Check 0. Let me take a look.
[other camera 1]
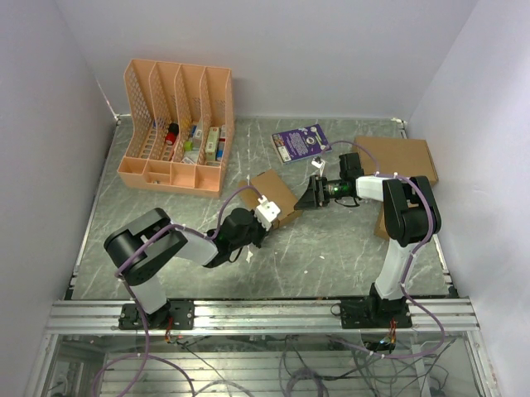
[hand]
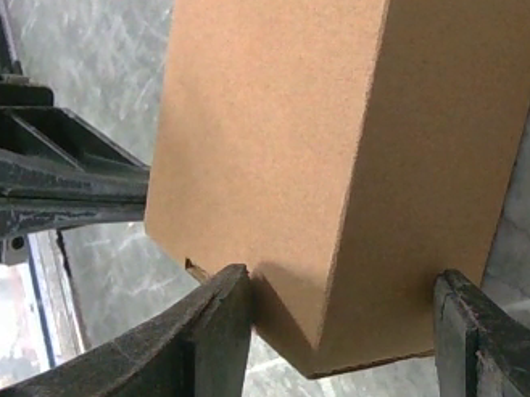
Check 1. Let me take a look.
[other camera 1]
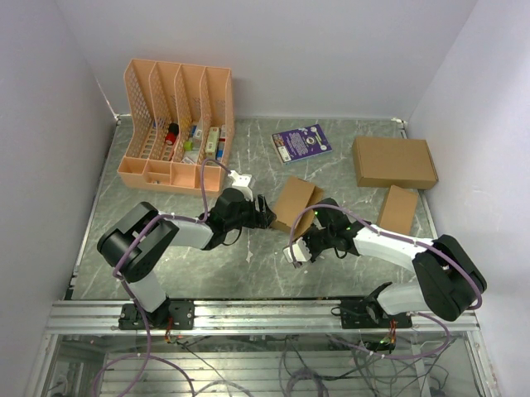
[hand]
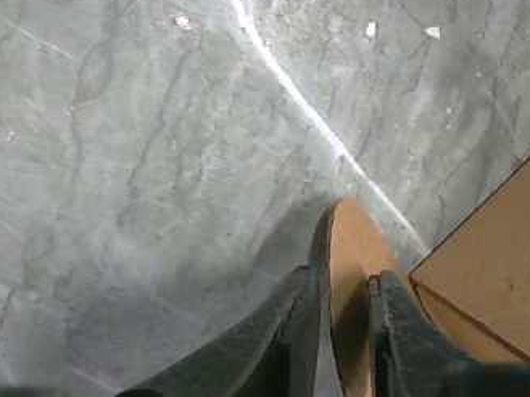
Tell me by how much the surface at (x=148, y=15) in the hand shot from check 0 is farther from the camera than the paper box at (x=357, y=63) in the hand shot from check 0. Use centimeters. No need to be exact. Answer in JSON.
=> {"result_cm": 22}
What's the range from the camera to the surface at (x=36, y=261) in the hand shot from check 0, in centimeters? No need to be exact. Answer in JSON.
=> {"result_cm": 52}
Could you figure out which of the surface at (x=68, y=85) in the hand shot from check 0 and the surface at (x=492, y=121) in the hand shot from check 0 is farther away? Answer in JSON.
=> {"result": "surface at (x=68, y=85) in the hand shot from check 0"}
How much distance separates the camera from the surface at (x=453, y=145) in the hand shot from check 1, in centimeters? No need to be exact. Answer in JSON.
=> {"result_cm": 16}
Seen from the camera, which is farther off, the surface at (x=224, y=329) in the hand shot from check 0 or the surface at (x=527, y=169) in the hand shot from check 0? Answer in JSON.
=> {"result": "surface at (x=527, y=169) in the hand shot from check 0"}
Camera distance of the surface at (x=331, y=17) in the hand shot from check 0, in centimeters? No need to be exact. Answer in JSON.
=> {"result_cm": 13}
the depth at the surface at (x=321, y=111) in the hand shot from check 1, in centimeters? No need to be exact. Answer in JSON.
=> {"result_cm": 15}
